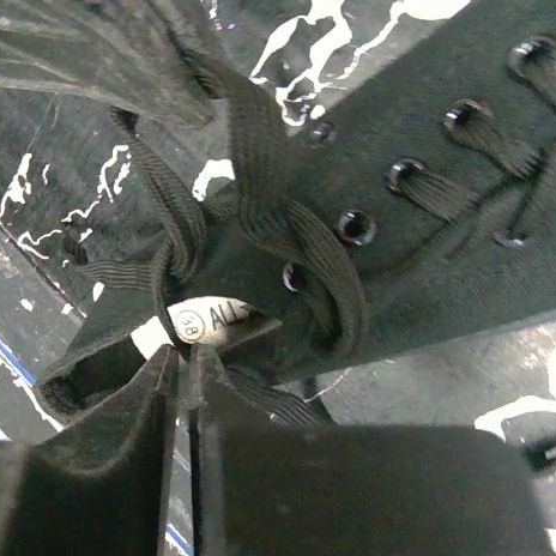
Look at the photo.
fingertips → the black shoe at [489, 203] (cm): 8.6
